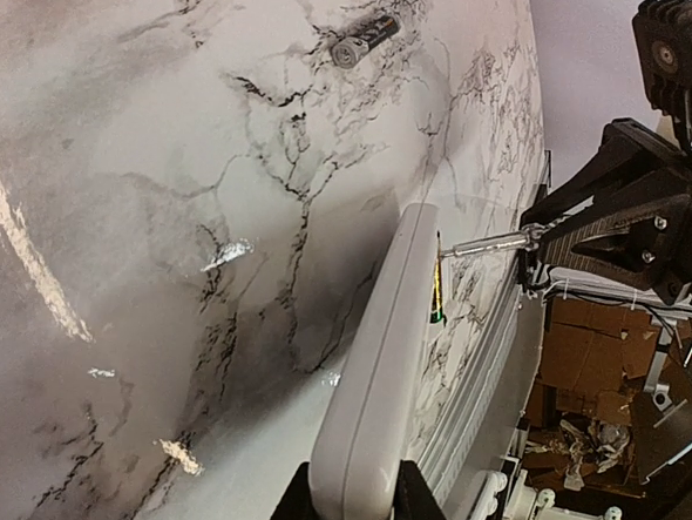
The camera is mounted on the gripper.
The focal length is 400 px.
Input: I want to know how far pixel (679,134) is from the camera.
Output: Close to 13.6 cm.
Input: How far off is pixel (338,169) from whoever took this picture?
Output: Roughly 13.7 cm.
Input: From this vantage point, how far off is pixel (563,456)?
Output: About 265.8 cm.
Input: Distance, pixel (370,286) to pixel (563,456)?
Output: 346.1 cm
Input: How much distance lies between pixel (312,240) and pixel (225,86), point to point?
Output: About 5.7 cm.
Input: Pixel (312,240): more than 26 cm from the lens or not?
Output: no
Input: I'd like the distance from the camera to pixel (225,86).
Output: Estimated at 9.3 cm.
